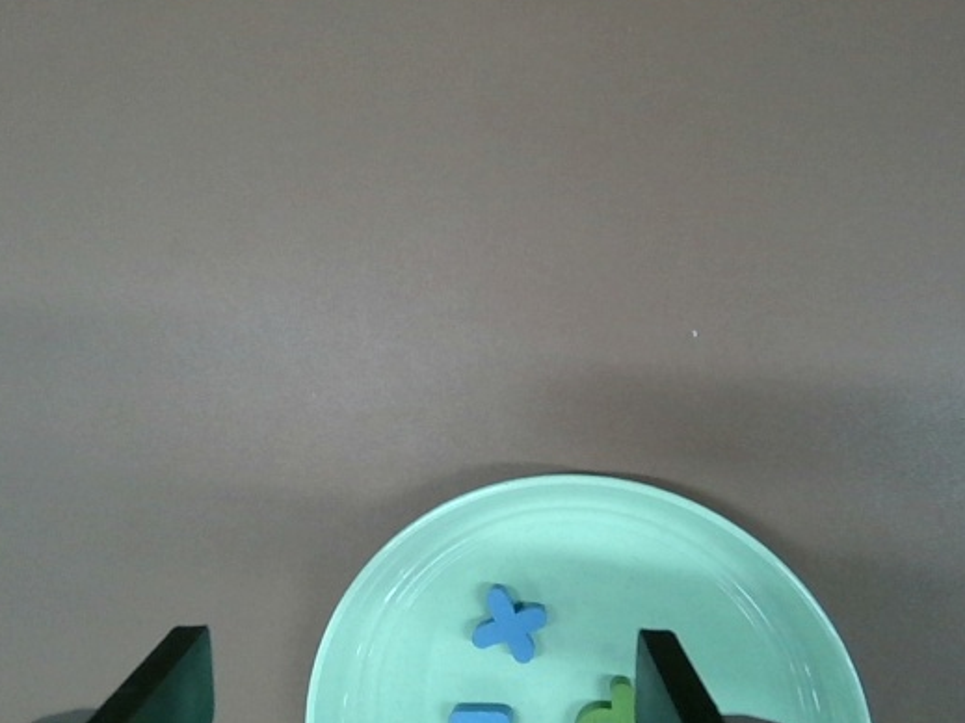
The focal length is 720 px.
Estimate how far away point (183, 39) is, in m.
0.309
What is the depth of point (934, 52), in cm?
26.2
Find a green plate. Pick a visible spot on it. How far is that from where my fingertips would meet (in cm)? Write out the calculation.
Where the fingertips would meet: at (423, 668), depth ≈ 16.4 cm
Green plate: at (621, 556), depth ≈ 27.3 cm
Ahead = object depth − fingertip depth = 27.3 − 16.4 = 10.9 cm
Right of the fingertips ≈ 6.8 cm
Down from the fingertips ≈ -0.2 cm
Total distance = √(ahead² + right² + down²) = √(10.9² + 6.8² + (-0.2)²) = 12.8 cm
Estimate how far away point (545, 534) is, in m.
0.276
